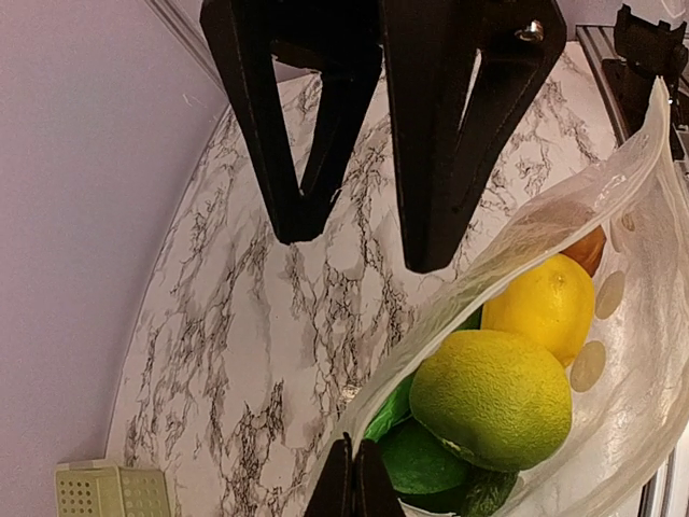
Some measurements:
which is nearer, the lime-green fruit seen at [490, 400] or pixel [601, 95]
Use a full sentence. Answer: Of the lime-green fruit seen at [490, 400] and pixel [601, 95], nearest the camera position is the lime-green fruit seen at [490, 400].
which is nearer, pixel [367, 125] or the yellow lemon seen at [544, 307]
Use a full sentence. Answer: Of pixel [367, 125] and the yellow lemon seen at [544, 307], nearest the camera position is the yellow lemon seen at [544, 307].
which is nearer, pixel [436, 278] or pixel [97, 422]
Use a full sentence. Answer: Of pixel [436, 278] and pixel [97, 422], nearest the camera position is pixel [436, 278].
